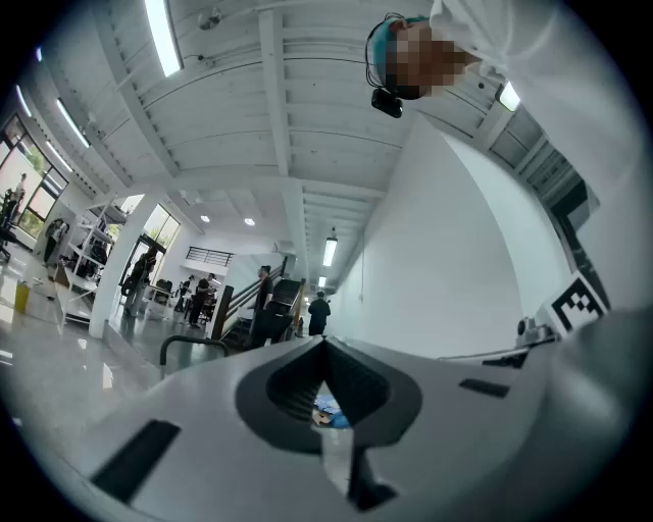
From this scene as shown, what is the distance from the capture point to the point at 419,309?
0.886 m

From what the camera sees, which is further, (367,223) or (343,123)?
(367,223)

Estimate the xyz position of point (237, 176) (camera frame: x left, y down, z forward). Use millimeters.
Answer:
(1171, -1109, 1695)

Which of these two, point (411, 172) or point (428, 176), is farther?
point (411, 172)

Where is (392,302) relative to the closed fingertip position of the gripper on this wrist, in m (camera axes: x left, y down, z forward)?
(-0.571, 0.309, 1.171)

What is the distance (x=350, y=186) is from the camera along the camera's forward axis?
1794 millimetres

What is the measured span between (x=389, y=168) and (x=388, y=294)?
1.432 meters

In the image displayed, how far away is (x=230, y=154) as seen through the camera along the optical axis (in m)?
1.570

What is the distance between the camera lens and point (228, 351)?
0.966 m

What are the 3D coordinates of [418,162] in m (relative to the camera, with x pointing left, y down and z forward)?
(-0.773, -0.837, 1.053)

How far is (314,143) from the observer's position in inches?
56.95

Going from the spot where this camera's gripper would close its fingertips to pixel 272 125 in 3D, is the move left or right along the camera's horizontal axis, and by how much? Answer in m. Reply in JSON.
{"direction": "left", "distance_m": 0.519}

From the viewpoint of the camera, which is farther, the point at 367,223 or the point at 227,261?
the point at 227,261

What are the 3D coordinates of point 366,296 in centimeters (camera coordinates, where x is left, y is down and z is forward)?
(-53.6, 46.8, 201.1)

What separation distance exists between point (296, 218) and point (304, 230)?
1.273 ft

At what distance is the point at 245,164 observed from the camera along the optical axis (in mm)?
1727

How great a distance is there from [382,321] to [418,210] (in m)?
1.058

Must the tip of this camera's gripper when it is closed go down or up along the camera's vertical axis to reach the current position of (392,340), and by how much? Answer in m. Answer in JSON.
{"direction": "down", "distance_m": 0.597}

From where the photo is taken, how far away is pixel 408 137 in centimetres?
121.1

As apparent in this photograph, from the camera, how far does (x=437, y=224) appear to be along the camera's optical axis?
82.9 centimetres

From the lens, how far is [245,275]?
3634 mm

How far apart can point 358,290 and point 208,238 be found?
6.409 metres

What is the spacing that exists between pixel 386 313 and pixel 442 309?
0.714 meters

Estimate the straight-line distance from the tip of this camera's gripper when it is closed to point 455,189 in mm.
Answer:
1002

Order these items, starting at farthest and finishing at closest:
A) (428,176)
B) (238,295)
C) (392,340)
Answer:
(238,295)
(392,340)
(428,176)

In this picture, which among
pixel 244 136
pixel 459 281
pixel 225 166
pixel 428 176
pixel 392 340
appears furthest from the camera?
pixel 225 166

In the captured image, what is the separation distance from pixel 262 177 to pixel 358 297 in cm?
218.1
